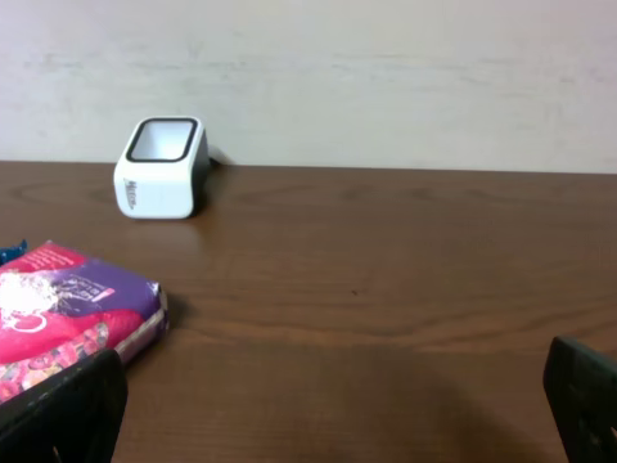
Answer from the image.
**How far do the arm's fingertips sit from the small white box-shaped barcode scanner? Answer in centimeters. Round it. Don't use digits.**
forty-two centimetres

**The distance from the gripper fingertips to the pink-purple package is what? Answer in centimeters. Round it. Don't use digits.**
twenty-four centimetres

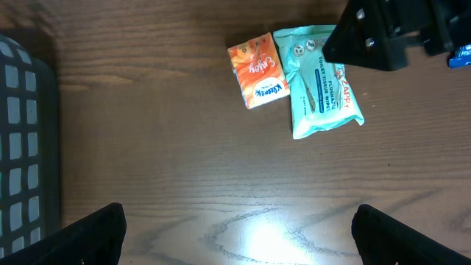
**How far do the arm's fingertips sit from the teal pack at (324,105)? Answer in centimeters. Round it. Don't use digits.**
twenty centimetres

**The distance from the gripper fingertips to the orange packet is what? Answer in centimeters. Round it. Don't use digits.**
twenty-two centimetres

